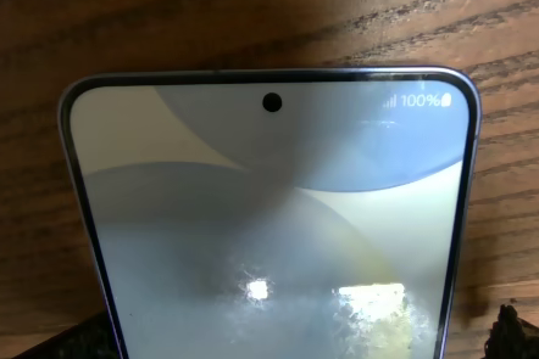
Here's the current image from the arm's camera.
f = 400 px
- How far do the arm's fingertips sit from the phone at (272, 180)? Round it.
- 4 cm
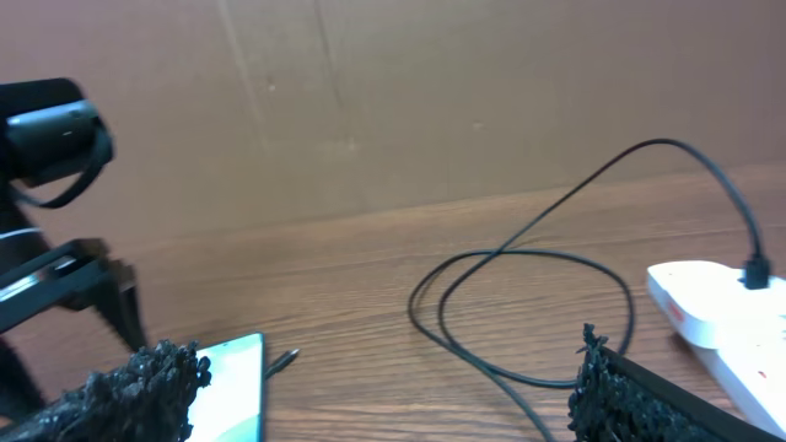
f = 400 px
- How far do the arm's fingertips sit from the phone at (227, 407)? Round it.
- 29 cm
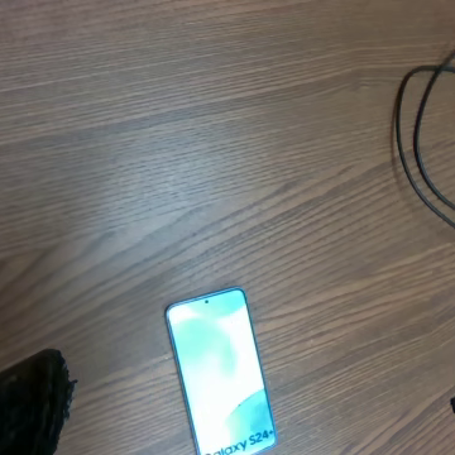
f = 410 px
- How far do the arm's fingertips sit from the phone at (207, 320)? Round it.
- 29 cm
